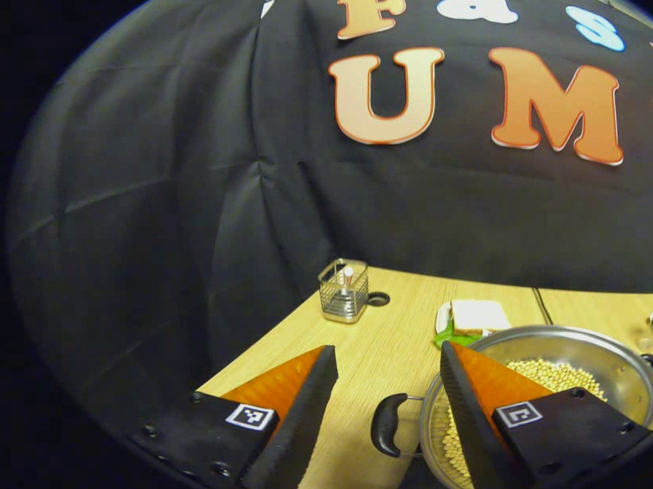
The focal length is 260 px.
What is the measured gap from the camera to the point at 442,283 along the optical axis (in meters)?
0.594

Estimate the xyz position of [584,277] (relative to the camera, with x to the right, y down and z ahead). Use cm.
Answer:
(67.6, 11.7, 40.5)

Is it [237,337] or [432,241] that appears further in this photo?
[237,337]

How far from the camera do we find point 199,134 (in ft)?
1.840

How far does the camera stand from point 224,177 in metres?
0.658

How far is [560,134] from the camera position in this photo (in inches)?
12.28

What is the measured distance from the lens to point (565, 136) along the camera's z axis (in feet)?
1.007

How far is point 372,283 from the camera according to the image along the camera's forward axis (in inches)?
24.83

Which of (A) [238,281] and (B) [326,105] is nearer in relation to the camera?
(B) [326,105]

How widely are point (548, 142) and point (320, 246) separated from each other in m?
0.739

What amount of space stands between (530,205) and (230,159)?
79.9 cm

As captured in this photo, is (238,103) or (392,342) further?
(238,103)

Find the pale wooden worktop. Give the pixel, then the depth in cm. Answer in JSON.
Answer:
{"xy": [365, 359], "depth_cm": 38.8}

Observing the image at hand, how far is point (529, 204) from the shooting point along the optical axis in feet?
1.423

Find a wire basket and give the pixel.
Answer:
[344,291]

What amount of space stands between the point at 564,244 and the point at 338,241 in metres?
0.663

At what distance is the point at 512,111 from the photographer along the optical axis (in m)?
0.356

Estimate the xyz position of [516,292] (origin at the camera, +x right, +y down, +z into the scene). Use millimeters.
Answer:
(474, 150, 501)

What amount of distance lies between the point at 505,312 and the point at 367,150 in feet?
1.848
